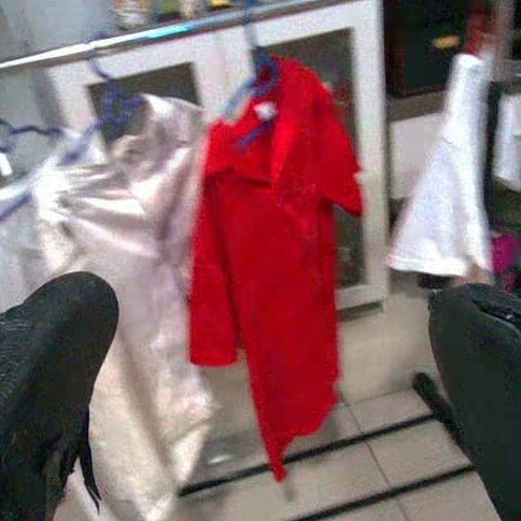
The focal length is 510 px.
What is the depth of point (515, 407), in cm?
7.3
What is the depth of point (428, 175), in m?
0.65
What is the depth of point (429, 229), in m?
0.67
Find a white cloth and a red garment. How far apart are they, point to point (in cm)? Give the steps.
White cloth: at (442, 238), depth ≈ 68.2 cm
Red garment: at (265, 233), depth ≈ 66.4 cm
Offset across the image ≈ 23.8 cm
Depth offset = 68.2 − 66.4 = 1.8 cm
Straight-line distance = √(offset across the image² + depth offset²) = √(23.8² + 1.8²) = 23.9 cm
